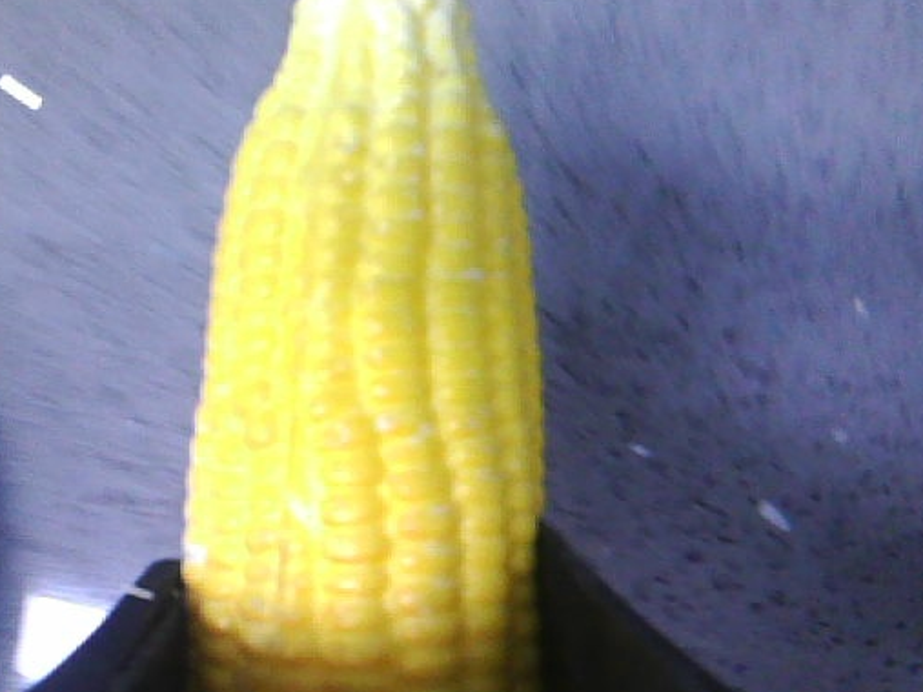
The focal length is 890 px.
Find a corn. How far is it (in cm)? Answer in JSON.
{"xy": [366, 476], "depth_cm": 9.2}
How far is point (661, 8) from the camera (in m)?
0.21
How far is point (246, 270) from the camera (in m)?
0.10
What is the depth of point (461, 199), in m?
0.10
